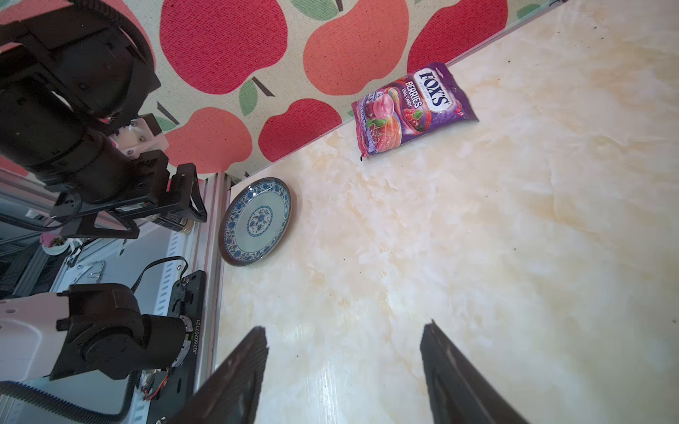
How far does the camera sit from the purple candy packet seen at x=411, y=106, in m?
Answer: 0.345 meters
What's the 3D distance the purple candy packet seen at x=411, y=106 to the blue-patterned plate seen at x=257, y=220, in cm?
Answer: 30.2 centimeters
